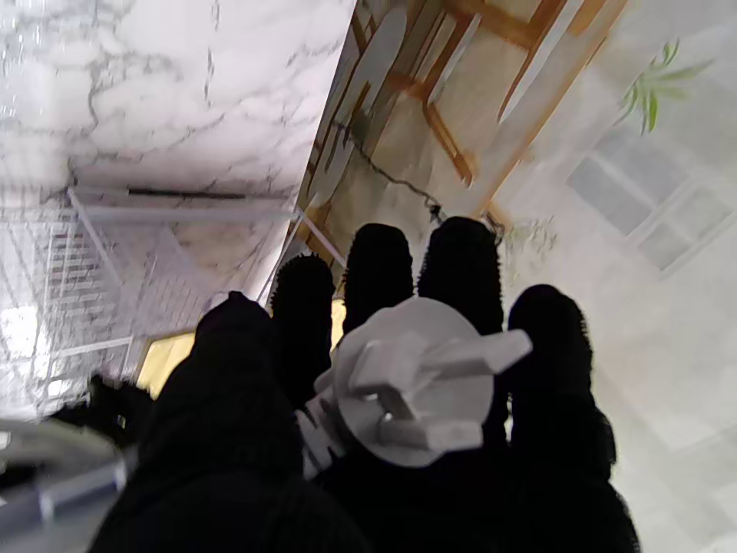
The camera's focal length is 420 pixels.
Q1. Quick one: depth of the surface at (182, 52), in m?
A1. 0.354m.

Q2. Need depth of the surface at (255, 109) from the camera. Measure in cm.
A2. 43.6cm.

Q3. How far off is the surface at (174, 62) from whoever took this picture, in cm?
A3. 35.6cm.

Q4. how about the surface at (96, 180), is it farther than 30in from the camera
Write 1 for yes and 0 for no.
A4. 0

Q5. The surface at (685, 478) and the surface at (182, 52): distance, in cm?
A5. 62.5cm.

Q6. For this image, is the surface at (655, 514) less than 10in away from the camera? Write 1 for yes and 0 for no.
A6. 0

